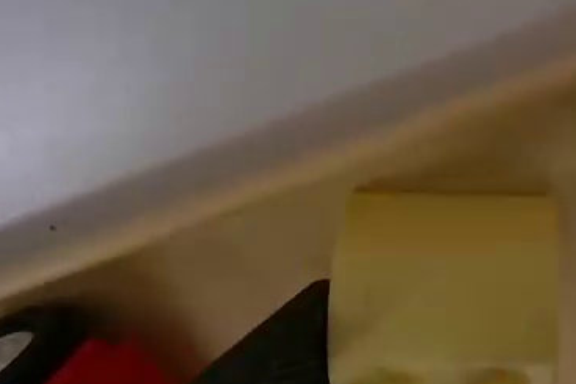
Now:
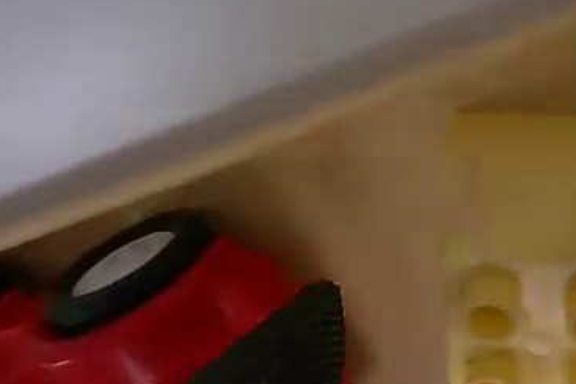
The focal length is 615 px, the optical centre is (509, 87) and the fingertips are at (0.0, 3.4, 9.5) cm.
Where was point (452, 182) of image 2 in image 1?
[345, 275]
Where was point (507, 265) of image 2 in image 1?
[402, 368]
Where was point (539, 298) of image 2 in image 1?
out of view
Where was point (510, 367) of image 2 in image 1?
out of view
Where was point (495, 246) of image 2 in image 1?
[390, 348]
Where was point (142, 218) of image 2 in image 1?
out of view
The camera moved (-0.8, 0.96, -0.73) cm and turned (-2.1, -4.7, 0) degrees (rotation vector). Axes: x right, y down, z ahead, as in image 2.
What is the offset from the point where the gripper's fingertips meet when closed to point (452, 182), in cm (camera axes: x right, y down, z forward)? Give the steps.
Match in image 1: (345, 275)
Lens distortion: small
Corrected for the turn = (345, 275) rotated by (2.1, 4.7, 0) degrees = (399, 247)
Shift in y = 247 - 182 = 65 px
Pixels from centre = 247 - 87 = 160 px
Depth = (focal length × move down - pixels from centre × move ahead) / shift = (615 × 0.96 - 160 × (-0.73)) / 65 = (590.4 - (-116.8)) / 65 = 707.2 / 65 = 10.9 cm
Right of the camera = (x - centre x) × depth / focal length = (452 - 509) × 10.9 / 615 = -1.0 cm
Down from the camera = (y - centre y) × depth / focal length = (182 - 87) × 10.9 / 615 = 1.7 cm
Offset = (right, down, depth) - fingertips = (-1.0, 1.7, 10.9) - (0.0, 3.4, 9.5) = (-1.0, -1.7, 1.4) cm
Between the fingers? no
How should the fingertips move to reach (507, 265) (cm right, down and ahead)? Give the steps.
Match in image 1: (402, 368)
Lens distortion: small
Corrected for the turn = (402, 368) rotated by (2.1, 4.7, 0) degrees = (455, 338)
Shift in y = 338 - 265 = 73 px
Pixels from centre = 338 - 87 = 251 px
Depth = (focal length × move down - pixels from centre × move ahead) / shift = (615 × 0.96 - 251 × (-0.73)) / 73 = (590.4 - (-183.23)) / 73 = 773.63 / 73 = 10.6 cm
Right of the camera = (x - centre x) × depth / focal length = (507 - 509) × 10.6 / 615 = 0.0 cm
Down from the camera = (y - centre y) × depth / focal length = (265 - 87) × 10.6 / 615 = 3.1 cm
Offset = (right, down, depth) - fingertips = (0.0, 3.1, 10.6) - (0.0, 3.4, 9.5) = (0.0, -0.3, 1.1) cm
Between the fingers? maybe
